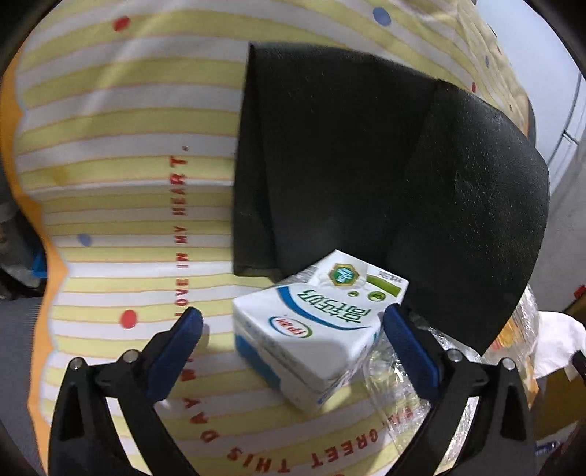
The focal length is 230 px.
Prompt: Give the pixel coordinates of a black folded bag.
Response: [366, 165]

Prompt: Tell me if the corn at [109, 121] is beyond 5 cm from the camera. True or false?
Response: I can't tell, because I don't see any corn.

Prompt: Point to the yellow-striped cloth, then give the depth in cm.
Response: [128, 183], 10.3 cm

